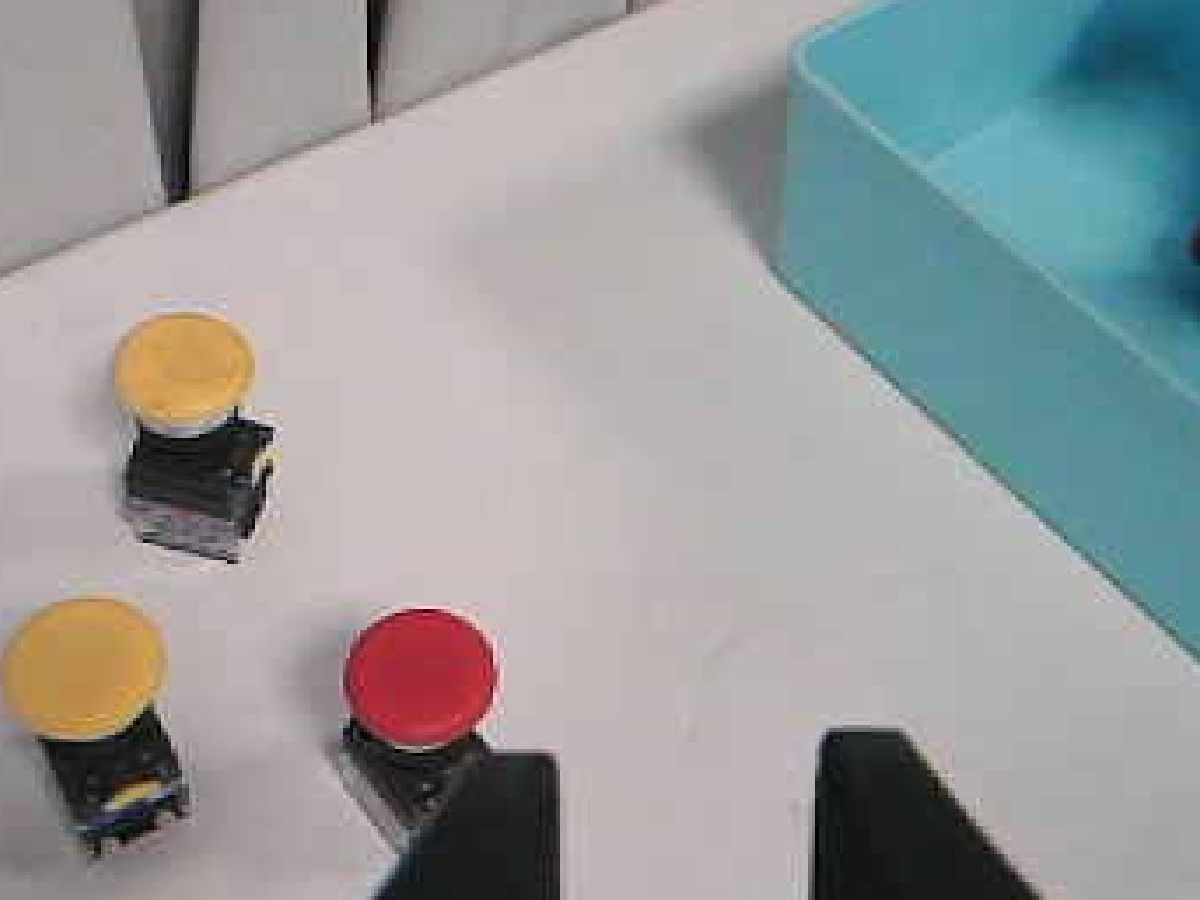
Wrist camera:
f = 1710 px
Pick false or true: the yellow-capped button at (82, 667) is to the left of the red-capped button at (425, 667).
[a] true
[b] false
a
Scanning the image like a line of English text, which would you come to first, the yellow-capped button at (82, 667) or the red-capped button at (425, 667)?
[a] the yellow-capped button
[b] the red-capped button
a
